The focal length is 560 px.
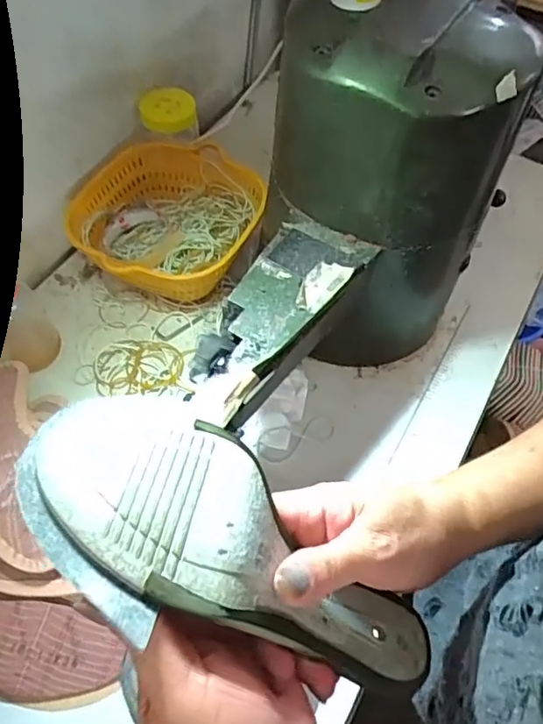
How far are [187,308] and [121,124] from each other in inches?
9.93

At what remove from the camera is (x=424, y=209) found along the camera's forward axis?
454mm

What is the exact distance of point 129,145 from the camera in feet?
2.32

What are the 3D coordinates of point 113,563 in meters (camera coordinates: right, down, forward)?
(-0.065, 0.083, 0.231)

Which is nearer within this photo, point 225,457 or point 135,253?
point 225,457

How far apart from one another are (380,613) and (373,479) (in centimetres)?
26.6

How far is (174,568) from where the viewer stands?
0.23 meters

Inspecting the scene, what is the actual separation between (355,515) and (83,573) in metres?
0.13

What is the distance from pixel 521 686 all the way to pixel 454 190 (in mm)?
348

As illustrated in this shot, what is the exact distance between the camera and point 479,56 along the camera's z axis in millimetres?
422

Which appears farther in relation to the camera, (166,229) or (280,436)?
(166,229)

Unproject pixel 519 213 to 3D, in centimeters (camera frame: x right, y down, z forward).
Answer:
(35.1, -21.0, 79.6)

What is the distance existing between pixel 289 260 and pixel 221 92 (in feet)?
1.98

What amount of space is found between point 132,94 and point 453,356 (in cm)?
49.3

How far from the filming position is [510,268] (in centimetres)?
81.8

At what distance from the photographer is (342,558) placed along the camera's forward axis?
10.43 inches

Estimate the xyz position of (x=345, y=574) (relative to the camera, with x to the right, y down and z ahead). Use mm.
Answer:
(35, 100, 264)

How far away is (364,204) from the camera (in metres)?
0.50

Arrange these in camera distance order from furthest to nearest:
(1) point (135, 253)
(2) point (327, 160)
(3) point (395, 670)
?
1. (1) point (135, 253)
2. (2) point (327, 160)
3. (3) point (395, 670)

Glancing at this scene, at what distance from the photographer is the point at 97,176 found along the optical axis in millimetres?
700

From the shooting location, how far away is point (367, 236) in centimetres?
48.7

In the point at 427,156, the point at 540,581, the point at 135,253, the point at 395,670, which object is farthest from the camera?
the point at 135,253

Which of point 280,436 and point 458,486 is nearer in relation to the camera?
point 458,486
